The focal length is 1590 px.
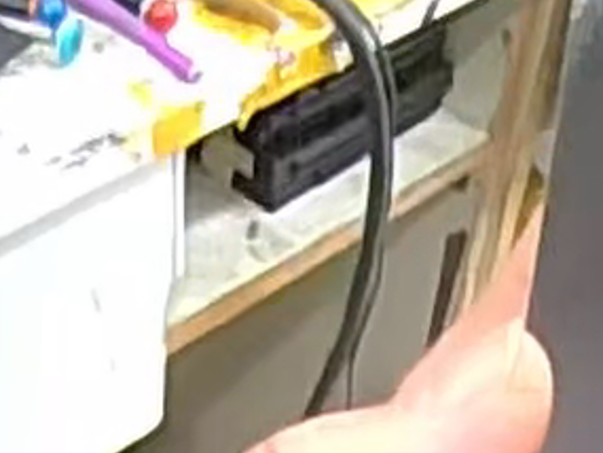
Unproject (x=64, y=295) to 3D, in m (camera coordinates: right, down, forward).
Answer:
(-0.090, 0.026, 0.603)

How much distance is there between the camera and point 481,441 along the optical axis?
0.171 meters

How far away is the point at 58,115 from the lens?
55.6 centimetres

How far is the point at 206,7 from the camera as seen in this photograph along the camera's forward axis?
0.627 meters

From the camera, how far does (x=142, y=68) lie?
0.579 metres

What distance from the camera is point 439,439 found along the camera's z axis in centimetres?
17.0

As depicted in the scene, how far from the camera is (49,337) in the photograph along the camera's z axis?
0.605 metres

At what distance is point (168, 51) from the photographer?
58.3cm

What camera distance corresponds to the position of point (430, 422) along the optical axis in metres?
0.170

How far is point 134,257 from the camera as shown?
2.035 feet
